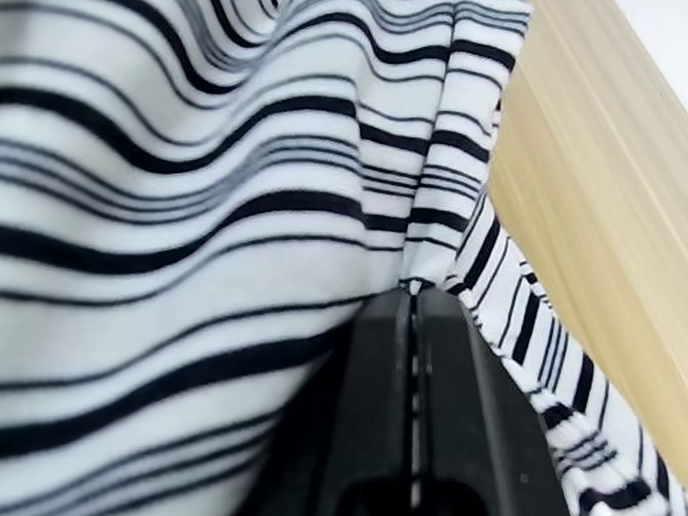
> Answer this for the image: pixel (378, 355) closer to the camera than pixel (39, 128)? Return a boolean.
true
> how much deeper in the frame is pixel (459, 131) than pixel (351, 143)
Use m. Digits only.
0.022
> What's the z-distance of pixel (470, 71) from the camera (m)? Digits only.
0.115
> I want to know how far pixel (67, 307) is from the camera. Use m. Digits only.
0.091
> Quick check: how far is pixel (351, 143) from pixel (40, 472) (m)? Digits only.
0.085
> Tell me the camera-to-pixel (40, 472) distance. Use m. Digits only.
0.078
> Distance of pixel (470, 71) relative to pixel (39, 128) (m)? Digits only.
0.107
